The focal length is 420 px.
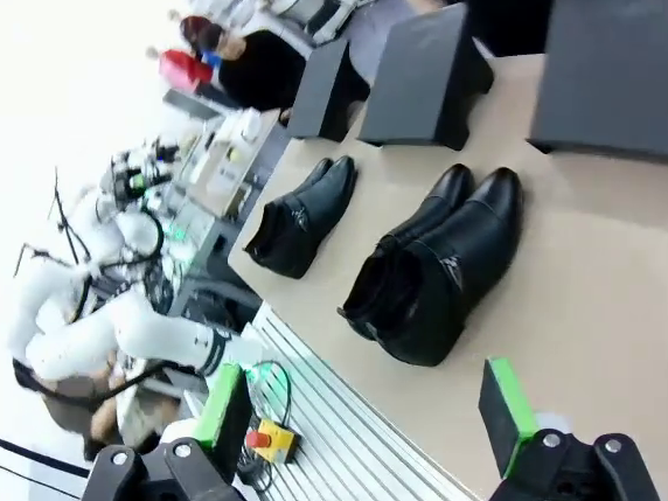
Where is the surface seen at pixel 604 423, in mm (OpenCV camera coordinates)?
(246, 158, 308)

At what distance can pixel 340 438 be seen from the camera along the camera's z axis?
750 millimetres

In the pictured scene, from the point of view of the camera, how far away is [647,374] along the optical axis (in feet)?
0.965

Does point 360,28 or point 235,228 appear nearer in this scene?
point 235,228

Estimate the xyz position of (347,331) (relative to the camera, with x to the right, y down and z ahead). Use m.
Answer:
(0.021, 0.127, 0.658)

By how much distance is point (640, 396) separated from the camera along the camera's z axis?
0.953 ft

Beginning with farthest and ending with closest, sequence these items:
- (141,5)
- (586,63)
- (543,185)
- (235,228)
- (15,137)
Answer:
(141,5) → (15,137) → (235,228) → (543,185) → (586,63)

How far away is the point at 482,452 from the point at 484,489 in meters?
0.041

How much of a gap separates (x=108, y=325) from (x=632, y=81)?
39.81 inches

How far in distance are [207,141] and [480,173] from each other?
281.5 cm

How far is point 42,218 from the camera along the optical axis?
4.223 metres

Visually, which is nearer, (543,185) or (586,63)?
(586,63)

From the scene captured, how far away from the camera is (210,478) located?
0.099 m

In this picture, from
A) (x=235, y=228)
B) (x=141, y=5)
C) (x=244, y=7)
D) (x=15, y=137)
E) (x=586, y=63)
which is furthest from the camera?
(x=244, y=7)

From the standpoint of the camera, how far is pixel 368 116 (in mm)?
756

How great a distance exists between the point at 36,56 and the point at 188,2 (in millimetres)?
2139

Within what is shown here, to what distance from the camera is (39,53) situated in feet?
12.638

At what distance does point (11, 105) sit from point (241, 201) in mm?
4097

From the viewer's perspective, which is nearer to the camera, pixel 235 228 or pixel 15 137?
pixel 235 228

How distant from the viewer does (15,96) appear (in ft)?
12.467

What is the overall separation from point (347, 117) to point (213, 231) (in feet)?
4.312

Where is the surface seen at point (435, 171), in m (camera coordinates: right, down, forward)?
(0.162, -0.128, 0.659)

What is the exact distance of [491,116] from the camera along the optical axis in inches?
23.88
